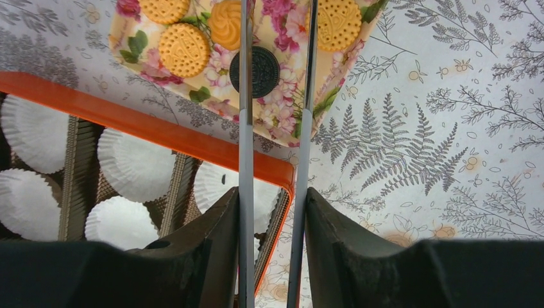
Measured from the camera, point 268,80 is 25.3 centimetres away.
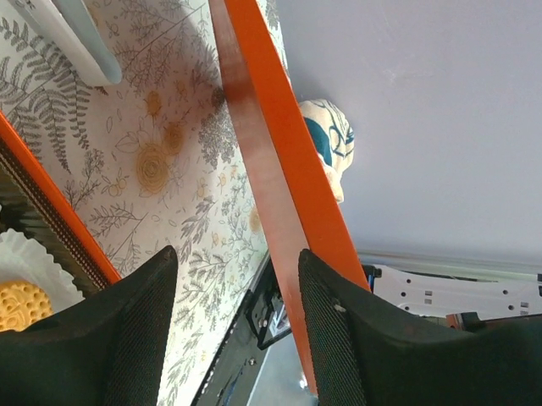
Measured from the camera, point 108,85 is 26.3 centimetres away.
